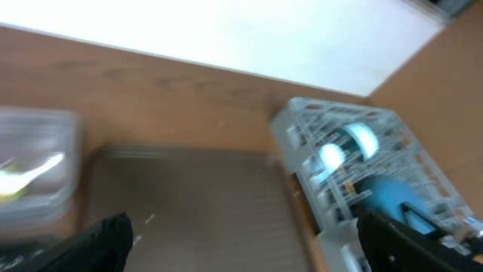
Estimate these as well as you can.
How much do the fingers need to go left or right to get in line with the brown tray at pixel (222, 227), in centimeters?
3.9 centimeters to the left
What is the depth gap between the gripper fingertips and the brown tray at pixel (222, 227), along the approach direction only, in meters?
~0.260 meters
